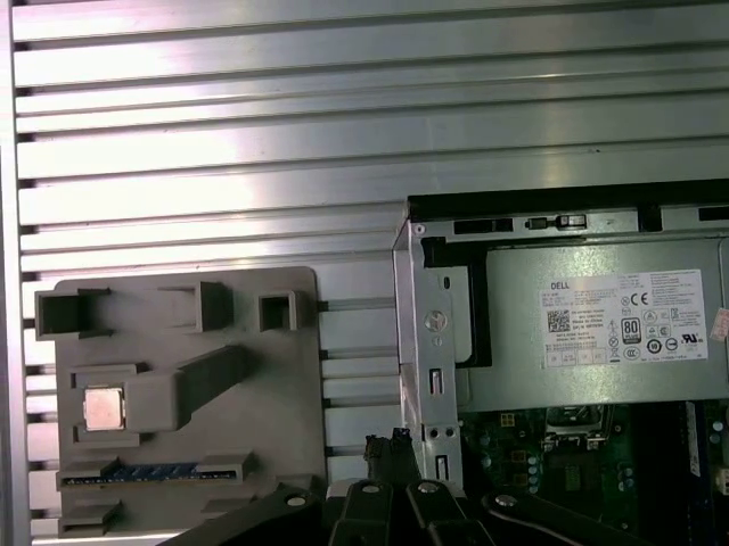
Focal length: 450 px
The distance between the lens and the cpu at <105, 407> is 13.9 inches.
The depth at the spot at pixel <682, 75> is 14.7 inches.
Comparing the spot at pixel <351, 276> and the spot at pixel <163, 411>, the more distant object is the spot at pixel <351, 276>.
distance from the spot at pixel <650, 259> to the cpu at <105, 407> is roughly 15.2 inches
Comparing the spot at pixel <222, 145> with the spot at pixel <615, 353>, the object at greater depth is the spot at pixel <222, 145>.
The distance separating the spot at pixel <682, 75> and the spot at pixel <338, 332> is roughly 14.2 inches.
The camera is separated from the spot at pixel <650, 259> by 8.3 inches.
The segment joining the spot at pixel <163, 411> and the spot at pixel <222, 145> has a length of 9.4 inches.
